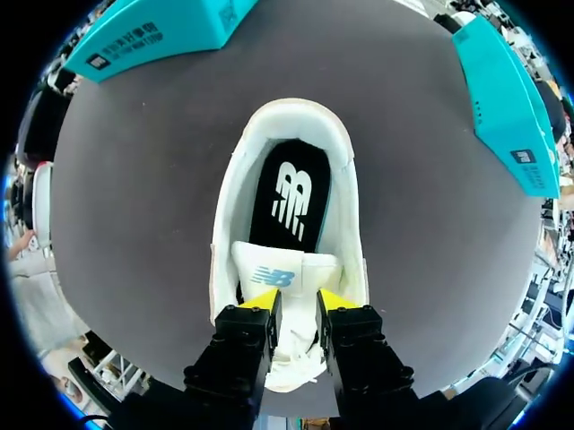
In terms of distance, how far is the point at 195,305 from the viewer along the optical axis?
197 mm

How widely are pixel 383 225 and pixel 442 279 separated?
146 millimetres

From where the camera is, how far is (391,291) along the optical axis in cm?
20.8

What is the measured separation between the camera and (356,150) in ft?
0.608

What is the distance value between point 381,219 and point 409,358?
0.922 ft

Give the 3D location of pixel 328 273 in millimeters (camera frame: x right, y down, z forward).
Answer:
(18, 33, 114)

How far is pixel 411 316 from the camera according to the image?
0.217 metres

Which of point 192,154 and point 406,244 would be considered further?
point 406,244

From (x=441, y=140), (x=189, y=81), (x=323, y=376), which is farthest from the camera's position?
(x=323, y=376)

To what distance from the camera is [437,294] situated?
21.5 cm

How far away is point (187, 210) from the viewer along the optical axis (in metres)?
0.183

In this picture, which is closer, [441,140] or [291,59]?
[291,59]

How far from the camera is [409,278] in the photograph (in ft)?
0.680

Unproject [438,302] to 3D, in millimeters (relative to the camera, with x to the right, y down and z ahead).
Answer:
(219, 129, 218)

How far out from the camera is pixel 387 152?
187 millimetres

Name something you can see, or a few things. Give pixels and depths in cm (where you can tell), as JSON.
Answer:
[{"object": "shoe tongue", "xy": [285, 273], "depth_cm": 11.1}, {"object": "black insole", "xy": [291, 198]}]

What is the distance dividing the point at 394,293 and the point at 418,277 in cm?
4.1

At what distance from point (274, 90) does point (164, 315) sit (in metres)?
0.332
